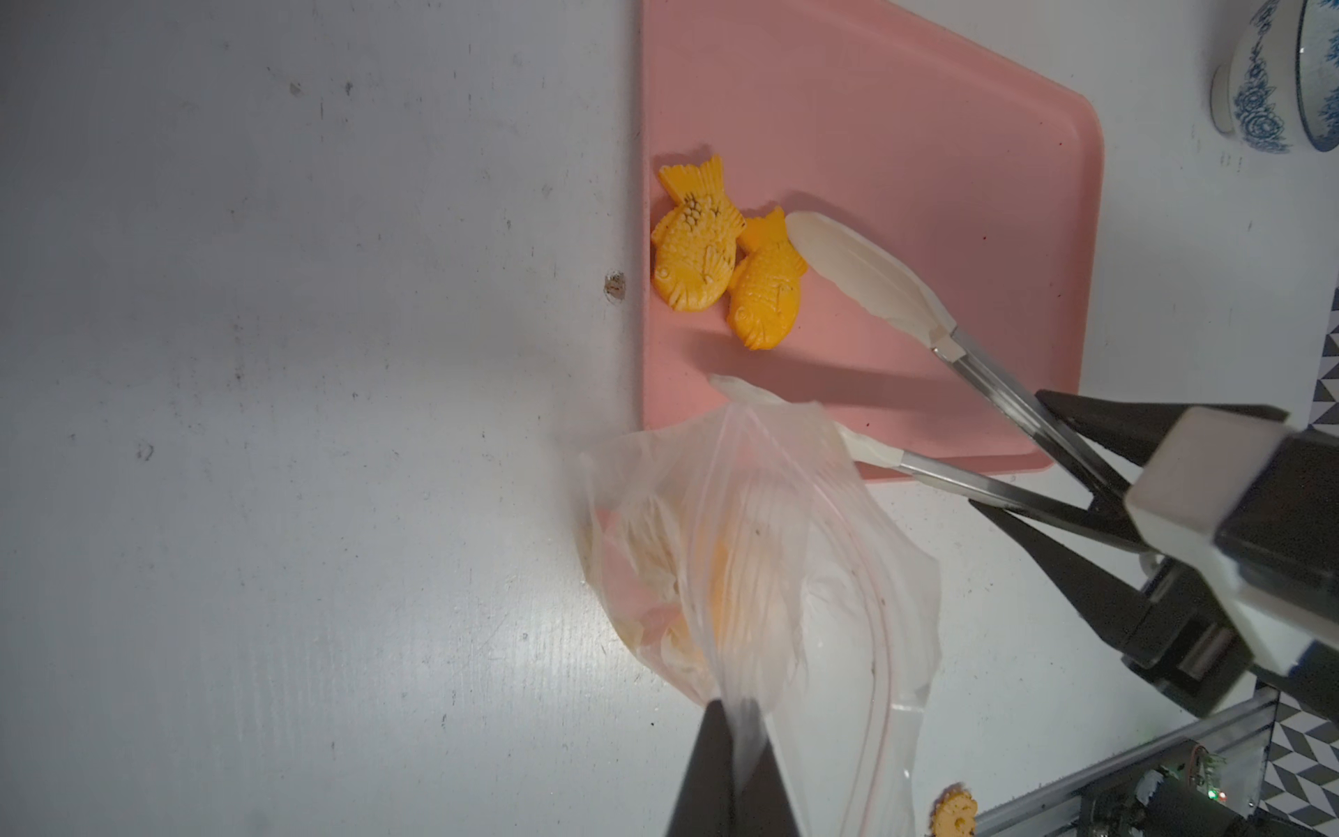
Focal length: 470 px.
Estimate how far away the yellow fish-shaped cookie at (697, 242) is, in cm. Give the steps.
Physical size ≈ 6.1 cm
Endpoints: (697, 167), (697, 310)
Size in the image = 310 - 167 = 143 px
Depth = focal length * physical size / size in the image = 470 * 6.1 / 143 = 20.0 cm
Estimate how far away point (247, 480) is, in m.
0.17
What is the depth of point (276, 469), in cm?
17.0
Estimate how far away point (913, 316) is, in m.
0.25
